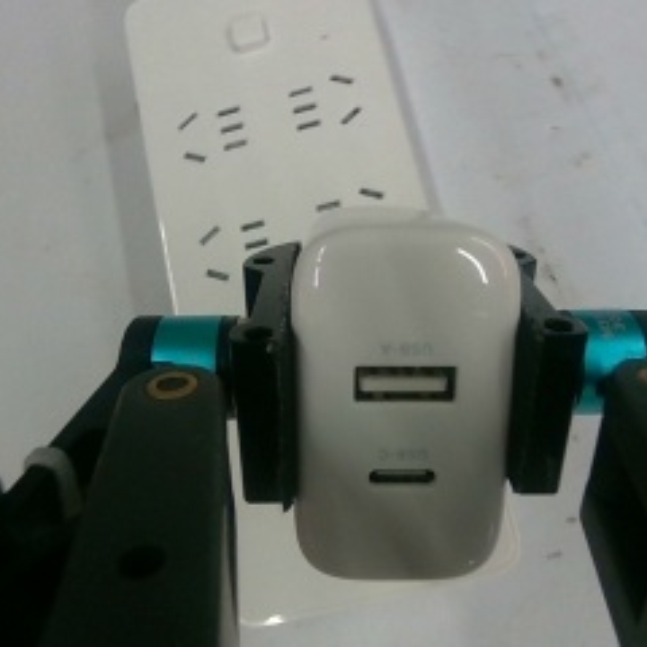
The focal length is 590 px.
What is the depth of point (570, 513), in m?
0.190
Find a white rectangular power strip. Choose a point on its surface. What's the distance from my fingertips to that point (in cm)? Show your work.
Where the fingertips would meet: pixel (382, 357), depth: about 11.2 cm
White rectangular power strip: pixel (279, 141), depth: about 19.3 cm
Forward = object depth - fingertip depth = 19.3 - 11.2 = 8.1 cm
Right of the fingertips: about -2.8 cm
Down from the fingertips: about -6.6 cm
Straight-line distance = sqrt(forward^2 + right^2 + down^2) = sqrt(8.1^2 + (-2.8)^2 + (-6.6)^2) = 10.8 cm
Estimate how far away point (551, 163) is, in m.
0.212
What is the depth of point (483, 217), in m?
0.211
